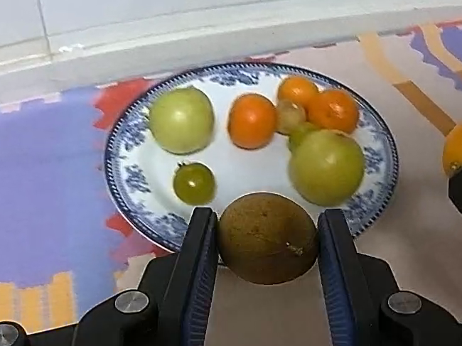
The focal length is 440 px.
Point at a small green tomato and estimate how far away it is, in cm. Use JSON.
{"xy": [194, 182], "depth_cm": 27.9}
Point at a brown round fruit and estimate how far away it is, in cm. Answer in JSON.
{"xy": [266, 237], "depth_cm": 10.8}
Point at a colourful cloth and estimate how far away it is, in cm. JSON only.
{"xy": [2, 197], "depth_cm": 28.1}
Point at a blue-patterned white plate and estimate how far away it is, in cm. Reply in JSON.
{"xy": [130, 179], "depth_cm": 29.2}
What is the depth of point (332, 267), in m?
0.096
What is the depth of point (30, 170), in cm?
30.3
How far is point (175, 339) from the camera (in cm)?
7.3
